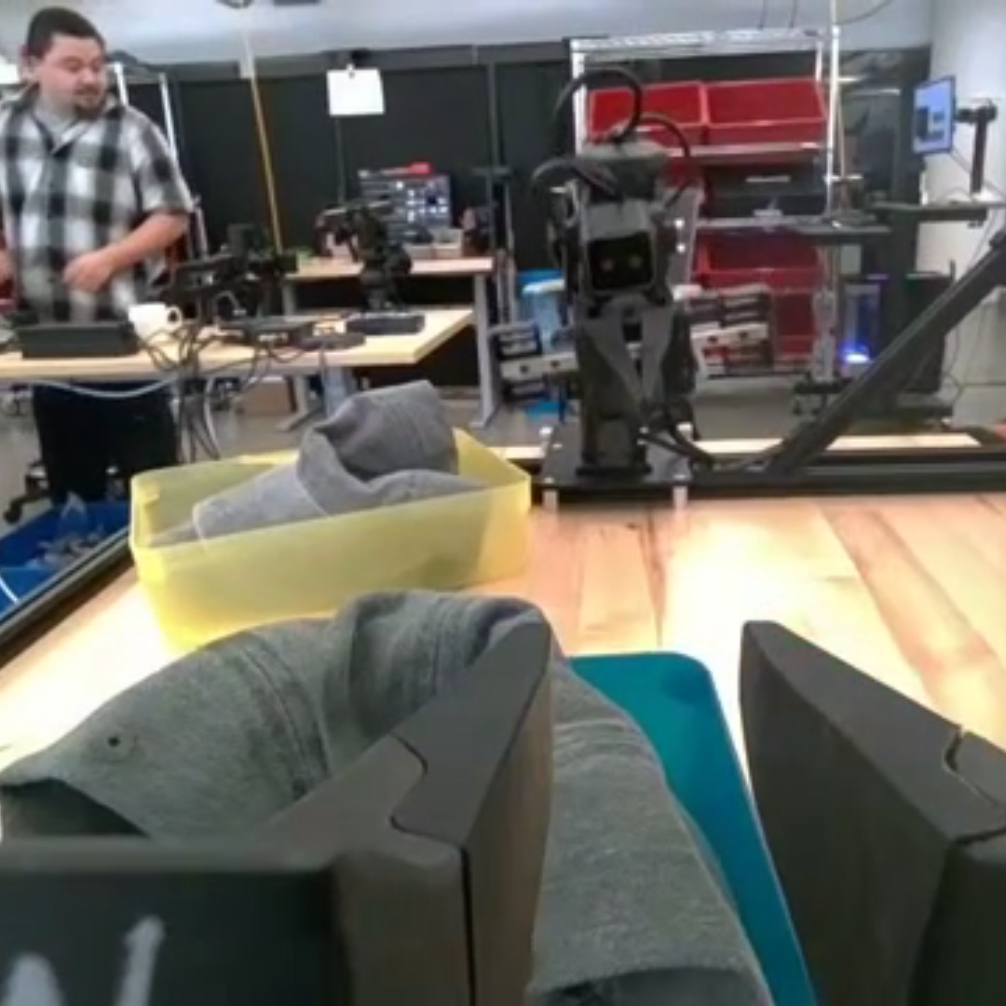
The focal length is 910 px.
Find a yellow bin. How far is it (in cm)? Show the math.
Pixel: (236, 582)
Endpoints: (135, 567), (530, 488)
Span in pixels = √((530 - 135)² + (567 - 488)²) = 403 px
Actual span ≈ 25.8 cm
Distance = focal length × actual span / span in pixels = 910 × 25.8 / 403 = 58.3 cm
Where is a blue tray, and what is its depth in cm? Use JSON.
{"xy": [658, 686], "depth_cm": 34.4}
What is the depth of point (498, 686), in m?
0.087
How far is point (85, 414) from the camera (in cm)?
291.5
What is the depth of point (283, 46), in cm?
492.5
